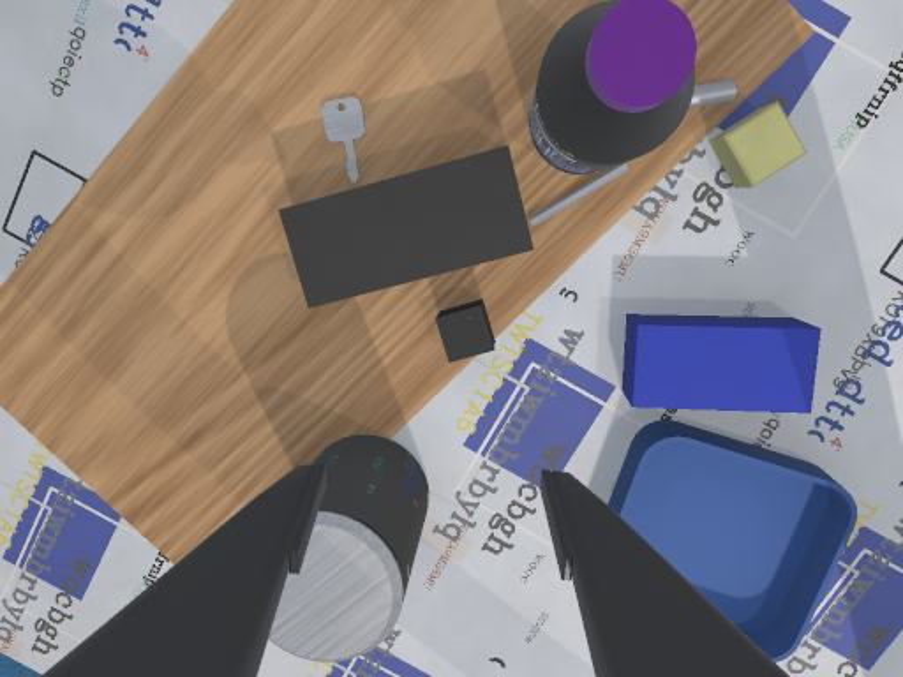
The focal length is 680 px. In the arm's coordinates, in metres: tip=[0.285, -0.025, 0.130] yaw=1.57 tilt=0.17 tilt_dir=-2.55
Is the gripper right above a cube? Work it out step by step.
Cube: pixel (466, 330)
Where the gripper would land: (479, 309)
Gap right in the image ≈ -0.006 m
Gap up in the image ≈ -0.012 m
Image right, in the arm's axes = (cos(yaw), sin(yaw)) = (cos(1.57), sin(1.57)) = (0.001, 1.000)
Image up, in the arm's axes = (-sin(yaw), cos(yaw)) = (-1.000, 0.001)
Move = gap right × image right + gap up × image up = -0.006 × (0.001, 1.000) + (-0.012) × (-1.000, 0.001) = (0.012, -0.006) m
Target = tip + move = (0.285, -0.025) + (0.012, -0.006) = (0.297, -0.031) m
Length of the move = √(0.012² + (-0.006)²) = 0.013 m
Lined up (within 0.02 m)? 0.013 < 0.02, so yes
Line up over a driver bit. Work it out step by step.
Driver bit: pixel (579, 194)
Where the gripper would land: (479, 309)
Gap right in the image ≈ 0.049 m
Gap up in the image ≈ 0.061 m
Image right, in the arm's axes = (cos(yaw), sin(yaw)) = (cos(1.57), sin(1.57)) = (0.001, 1.000)
Image up, in the arm's axes = (-sin(yaw), cos(yaw)) = (-1.000, 0.001)
Move = gap right × image right + gap up × image up = 0.049 × (0.001, 1.000) + 0.061 × (-1.000, 0.001) = (-0.061, 0.049) m
Target = tip + move = (0.285, -0.025) + (-0.061, 0.049) = (0.224, 0.024) m
Length of the move = √((-0.061)² + 0.049²) = 0.078 m
Already lined up (within 0.02 m)? 0.078 ≥ 0.02, so no
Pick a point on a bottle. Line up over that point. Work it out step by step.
Bottle: pixel (621, 74)
Where the gripper would land: (479, 309)
Gap right in the image ≈ 0.043 m
Gap up in the image ≈ 0.092 m
Image right, in the arm's axes = (cos(yaw), sin(yaw)) = (cos(1.57), sin(1.57)) = (0.001, 1.000)
Image up, in the arm's axes = (-sin(yaw), cos(yaw)) = (-1.000, 0.001)
Move = gap right × image right + gap up × image up = 0.043 × (0.001, 1.000) + 0.092 × (-1.000, 0.001) = (-0.092, 0.043) m
Target = tip + move = (0.285, -0.025) + (-0.092, 0.043) = (0.193, 0.018) m
Length of the move = √((-0.092)² + 0.043²) = 0.102 m
Already lined up (within 0.02 m)? 0.102 ≥ 0.02, so no
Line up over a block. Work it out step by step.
Block: pixel (408, 228)
Where the gripper would land: (479, 309)
Gap right in the image ≈ -0.037 m
Gap up in the image ≈ 0.041 m
Image right, in the arm's axes = (cos(yaw), sin(yaw)) = (cos(1.57), sin(1.57)) = (0.001, 1.000)
Image up, in the arm's axes = (-sin(yaw), cos(yaw)) = (-1.000, 0.001)
Move = gap right × image right + gap up × image up = -0.037 × (0.001, 1.000) + 0.041 × (-1.000, 0.001) = (-0.041, -0.037) m
Target = tip + move = (0.285, -0.025) + (-0.041, -0.037) = (0.244, -0.062) m
Length of the move = √((-0.041)² + (-0.037)²) = 0.055 m
Already lined up (within 0.02 m)? 0.055 ≥ 0.02, so no
